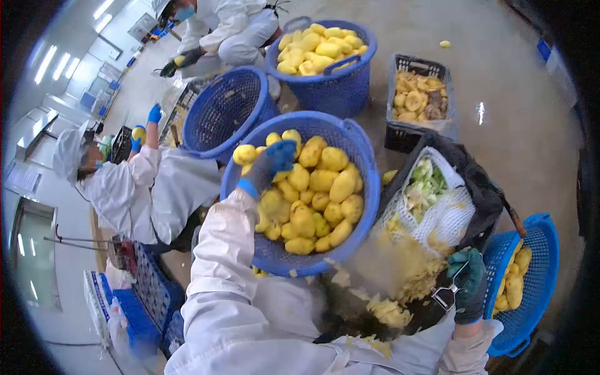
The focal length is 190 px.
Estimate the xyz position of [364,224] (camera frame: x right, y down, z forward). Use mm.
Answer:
(151, 77, 428)

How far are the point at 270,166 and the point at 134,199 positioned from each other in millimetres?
603

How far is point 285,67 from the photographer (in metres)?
0.594

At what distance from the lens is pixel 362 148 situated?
439mm

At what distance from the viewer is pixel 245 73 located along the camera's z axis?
740 mm

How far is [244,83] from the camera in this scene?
2.661 ft

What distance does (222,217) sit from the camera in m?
0.324

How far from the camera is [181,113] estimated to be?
1.010 metres

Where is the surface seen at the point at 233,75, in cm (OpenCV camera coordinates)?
(-31.1, -54.6, 74.4)

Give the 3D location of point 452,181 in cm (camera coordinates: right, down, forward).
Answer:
(42.7, -2.8, 41.4)

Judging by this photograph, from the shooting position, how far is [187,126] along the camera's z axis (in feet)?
2.467

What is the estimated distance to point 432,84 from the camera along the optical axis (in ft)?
1.898

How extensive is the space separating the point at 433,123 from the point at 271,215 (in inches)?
26.23

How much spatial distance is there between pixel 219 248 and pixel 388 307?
0.421 metres

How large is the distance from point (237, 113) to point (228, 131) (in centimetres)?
10.9

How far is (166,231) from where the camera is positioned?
69.7 centimetres

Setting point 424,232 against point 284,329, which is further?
point 424,232

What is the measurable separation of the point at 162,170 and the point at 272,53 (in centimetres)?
65.6

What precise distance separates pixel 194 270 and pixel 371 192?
40.2 centimetres
